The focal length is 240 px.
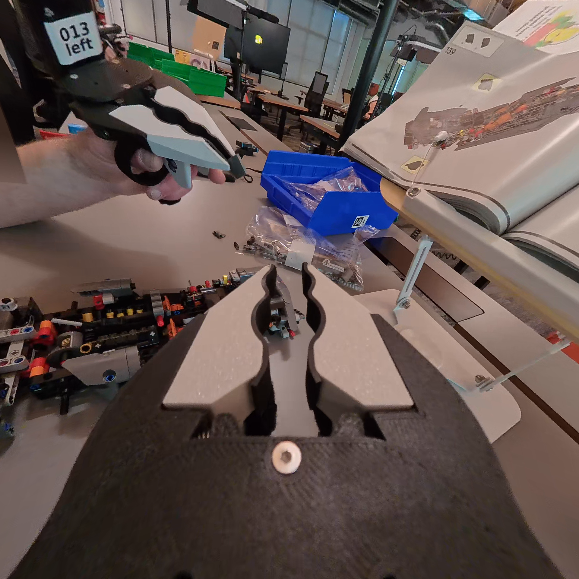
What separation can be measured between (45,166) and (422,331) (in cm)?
50.7

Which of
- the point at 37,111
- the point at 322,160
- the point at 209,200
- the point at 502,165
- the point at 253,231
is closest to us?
the point at 502,165

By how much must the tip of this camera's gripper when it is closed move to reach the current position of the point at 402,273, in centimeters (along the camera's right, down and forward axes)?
(22.3, -1.6, 32.7)

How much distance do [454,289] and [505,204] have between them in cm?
34.5

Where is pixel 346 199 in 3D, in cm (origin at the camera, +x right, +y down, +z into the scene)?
(10.8, -17.0, 45.8)

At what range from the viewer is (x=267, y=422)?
223 mm

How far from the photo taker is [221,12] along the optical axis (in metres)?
1.241

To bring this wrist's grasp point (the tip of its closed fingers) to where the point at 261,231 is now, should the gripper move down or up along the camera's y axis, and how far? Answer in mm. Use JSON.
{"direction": "up", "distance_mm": 92}

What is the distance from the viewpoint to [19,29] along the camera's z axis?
1.181m

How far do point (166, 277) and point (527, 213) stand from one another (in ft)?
1.242

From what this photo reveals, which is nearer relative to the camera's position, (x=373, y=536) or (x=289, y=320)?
(x=373, y=536)

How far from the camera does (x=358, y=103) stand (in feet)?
2.819

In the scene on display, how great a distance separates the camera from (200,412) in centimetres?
6.1

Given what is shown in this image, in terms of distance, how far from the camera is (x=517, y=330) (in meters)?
0.428

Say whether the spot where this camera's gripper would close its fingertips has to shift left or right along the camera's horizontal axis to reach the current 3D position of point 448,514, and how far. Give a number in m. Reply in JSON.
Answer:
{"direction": "right", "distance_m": 0.027}

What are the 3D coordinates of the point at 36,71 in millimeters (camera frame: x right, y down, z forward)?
(-1333, -1149, 1278)

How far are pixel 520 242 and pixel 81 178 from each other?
425 millimetres

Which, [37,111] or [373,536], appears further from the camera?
[37,111]

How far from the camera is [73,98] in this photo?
0.643ft

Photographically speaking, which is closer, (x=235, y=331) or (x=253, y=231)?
(x=235, y=331)

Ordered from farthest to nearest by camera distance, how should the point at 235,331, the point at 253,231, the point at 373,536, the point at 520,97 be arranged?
the point at 253,231 > the point at 520,97 > the point at 235,331 > the point at 373,536

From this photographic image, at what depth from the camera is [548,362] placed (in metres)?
0.380

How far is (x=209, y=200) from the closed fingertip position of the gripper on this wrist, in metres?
0.441

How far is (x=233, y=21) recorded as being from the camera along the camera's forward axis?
1.284m

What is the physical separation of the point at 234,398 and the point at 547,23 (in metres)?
0.508

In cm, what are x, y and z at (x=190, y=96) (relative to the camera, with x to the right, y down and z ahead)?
(-8.9, -17.3, 21.8)

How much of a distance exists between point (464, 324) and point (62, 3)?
57.2cm
